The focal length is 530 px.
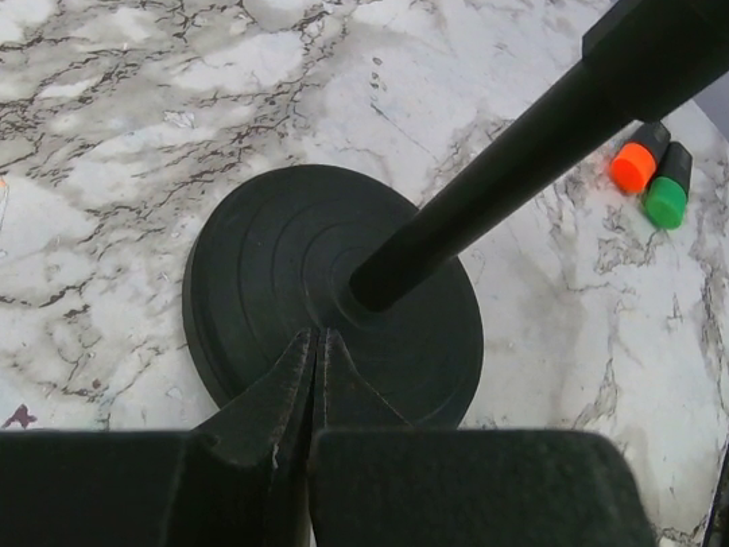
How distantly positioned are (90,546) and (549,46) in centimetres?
43.7

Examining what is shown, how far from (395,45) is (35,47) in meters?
0.18

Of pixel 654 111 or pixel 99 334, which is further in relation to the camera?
pixel 99 334

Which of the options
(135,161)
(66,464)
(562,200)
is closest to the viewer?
(66,464)

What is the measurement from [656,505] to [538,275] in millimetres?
115

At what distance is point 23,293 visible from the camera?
5.50 inches

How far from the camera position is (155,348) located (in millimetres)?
152

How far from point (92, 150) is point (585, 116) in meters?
0.15

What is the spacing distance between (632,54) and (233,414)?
9.4 centimetres

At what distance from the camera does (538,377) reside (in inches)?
9.14

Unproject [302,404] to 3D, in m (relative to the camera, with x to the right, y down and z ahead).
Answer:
(-0.011, 0.023, 0.092)

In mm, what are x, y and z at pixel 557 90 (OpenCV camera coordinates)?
(40, -38, 112)

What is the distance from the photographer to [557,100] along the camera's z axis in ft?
0.36

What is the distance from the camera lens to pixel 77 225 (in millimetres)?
155

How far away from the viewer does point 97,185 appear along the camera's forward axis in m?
0.16

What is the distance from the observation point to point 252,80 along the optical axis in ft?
0.72

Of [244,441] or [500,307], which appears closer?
[244,441]

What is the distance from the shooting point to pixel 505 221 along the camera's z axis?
0.27 meters

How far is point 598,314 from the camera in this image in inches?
10.90

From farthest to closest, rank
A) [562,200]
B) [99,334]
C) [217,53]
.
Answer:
[562,200] > [217,53] > [99,334]

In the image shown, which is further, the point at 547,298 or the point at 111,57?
the point at 547,298

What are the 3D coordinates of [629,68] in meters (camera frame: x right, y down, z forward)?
(0.048, -0.037, 0.097)
